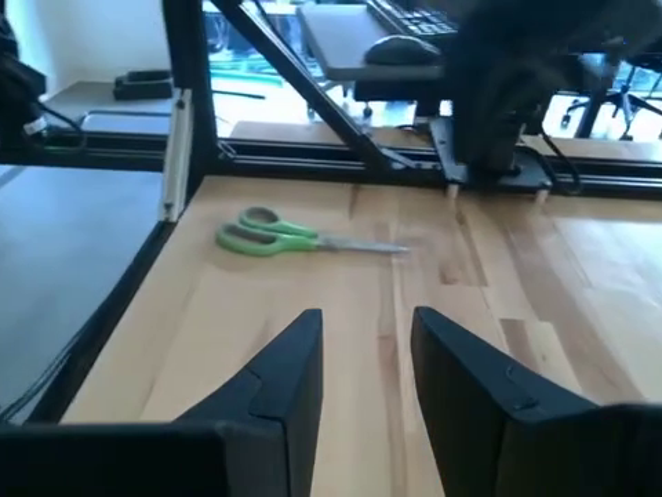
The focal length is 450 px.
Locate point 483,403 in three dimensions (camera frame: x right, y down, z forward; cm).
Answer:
(2.2, 2.2, 6.4)

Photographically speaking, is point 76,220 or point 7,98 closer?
point 7,98

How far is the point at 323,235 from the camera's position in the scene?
465 mm

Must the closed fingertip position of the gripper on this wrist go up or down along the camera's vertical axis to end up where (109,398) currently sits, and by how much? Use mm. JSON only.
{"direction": "down", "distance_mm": 83}

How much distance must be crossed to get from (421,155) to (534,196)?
0.147 metres

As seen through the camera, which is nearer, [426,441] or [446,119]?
[426,441]

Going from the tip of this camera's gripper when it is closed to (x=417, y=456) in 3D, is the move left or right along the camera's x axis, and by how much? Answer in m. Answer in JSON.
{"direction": "right", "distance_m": 0.045}

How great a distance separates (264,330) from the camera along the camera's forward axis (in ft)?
1.168

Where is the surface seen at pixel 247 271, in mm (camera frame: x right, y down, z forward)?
(-78, 21, 413)

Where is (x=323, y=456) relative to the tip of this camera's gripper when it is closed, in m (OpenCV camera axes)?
(-0.013, 0.110, 0.165)

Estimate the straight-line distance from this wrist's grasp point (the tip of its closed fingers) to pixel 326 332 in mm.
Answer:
253

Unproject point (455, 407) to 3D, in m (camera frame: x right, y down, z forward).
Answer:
(0.021, 0.027, 0.074)

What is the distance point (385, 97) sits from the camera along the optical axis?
0.773 m

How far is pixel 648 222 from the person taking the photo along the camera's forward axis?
0.509 metres

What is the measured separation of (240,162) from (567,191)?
40.1cm

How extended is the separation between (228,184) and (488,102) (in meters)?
0.331

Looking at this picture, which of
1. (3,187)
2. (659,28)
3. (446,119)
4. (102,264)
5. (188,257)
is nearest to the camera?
(659,28)

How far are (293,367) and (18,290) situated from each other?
5.922 feet

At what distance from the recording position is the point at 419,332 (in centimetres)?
9.0

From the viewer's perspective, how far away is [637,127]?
301.5 centimetres

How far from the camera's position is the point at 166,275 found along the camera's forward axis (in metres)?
0.402

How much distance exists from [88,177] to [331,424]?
227.5 centimetres

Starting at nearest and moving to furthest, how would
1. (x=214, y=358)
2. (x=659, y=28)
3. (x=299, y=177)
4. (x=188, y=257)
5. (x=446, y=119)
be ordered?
(x=659, y=28), (x=214, y=358), (x=188, y=257), (x=299, y=177), (x=446, y=119)

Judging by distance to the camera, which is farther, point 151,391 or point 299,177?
point 299,177

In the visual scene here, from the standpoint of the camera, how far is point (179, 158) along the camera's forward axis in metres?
0.487

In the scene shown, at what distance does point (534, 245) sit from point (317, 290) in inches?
9.28

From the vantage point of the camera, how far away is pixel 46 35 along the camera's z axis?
2947mm
